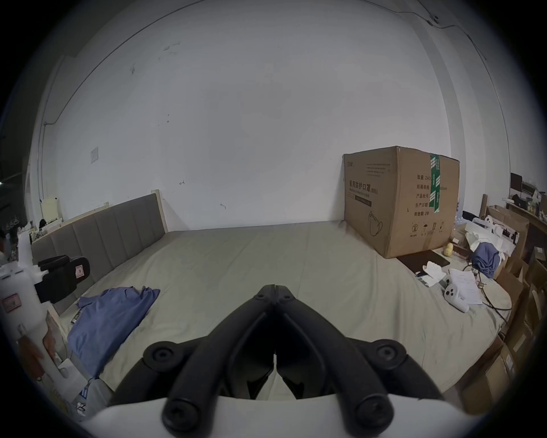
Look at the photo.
the surface at x=264, y=168 distance from lens: 111.4 centimetres
sensor-to-surface at x=266, y=98 distance: 94.9 centimetres
depth reading for the surface at x=165, y=272: 64.1 centimetres
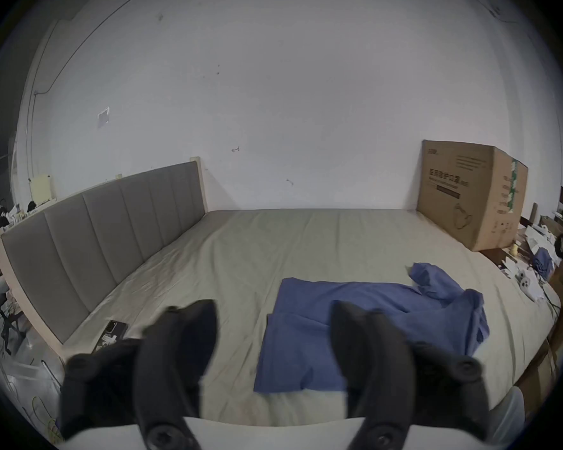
the surface at x=202, y=286 distance from lens: 49.2 centimetres
sensor-to-surface at x=277, y=168 distance: 108.7 centimetres
depth reading for the surface at x=291, y=274: 54.1 centimetres
